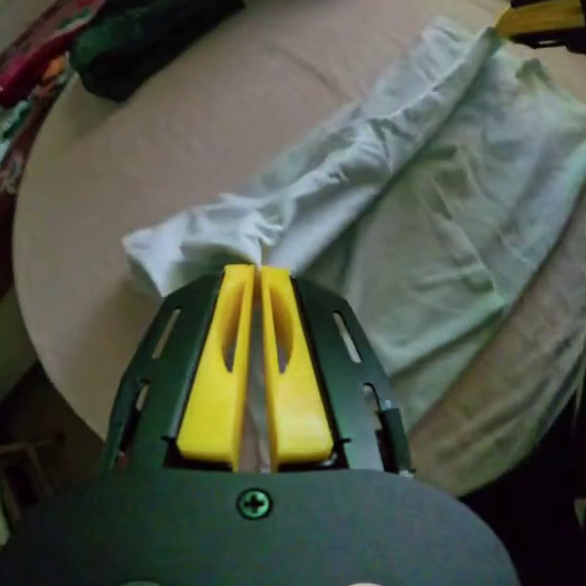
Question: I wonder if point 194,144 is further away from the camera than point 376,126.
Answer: yes

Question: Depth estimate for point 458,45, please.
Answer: Looks like 27.4 cm.

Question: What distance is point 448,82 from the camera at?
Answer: It's roughly 25.5 cm from the lens.

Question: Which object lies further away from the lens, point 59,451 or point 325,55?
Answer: My answer is point 59,451.

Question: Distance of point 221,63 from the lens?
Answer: 34.1 cm.

